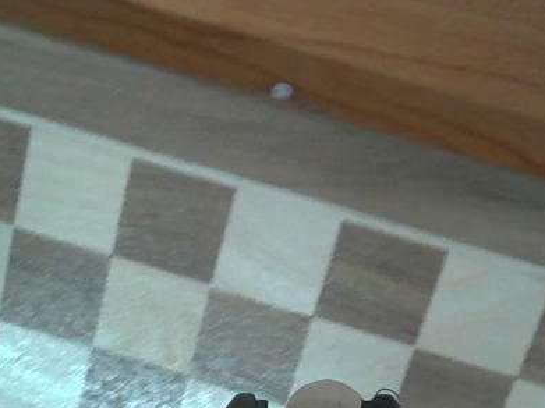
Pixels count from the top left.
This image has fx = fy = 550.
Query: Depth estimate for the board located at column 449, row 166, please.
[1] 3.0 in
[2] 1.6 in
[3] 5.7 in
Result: 3
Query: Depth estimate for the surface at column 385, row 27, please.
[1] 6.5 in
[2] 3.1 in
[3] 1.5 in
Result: 1
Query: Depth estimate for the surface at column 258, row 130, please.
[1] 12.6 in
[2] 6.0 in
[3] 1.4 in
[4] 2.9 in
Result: 2
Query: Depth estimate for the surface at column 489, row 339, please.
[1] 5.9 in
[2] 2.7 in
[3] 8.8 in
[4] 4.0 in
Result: 1
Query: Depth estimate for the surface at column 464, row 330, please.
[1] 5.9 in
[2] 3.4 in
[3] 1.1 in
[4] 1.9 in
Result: 1
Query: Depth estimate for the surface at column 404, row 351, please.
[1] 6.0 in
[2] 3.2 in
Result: 1
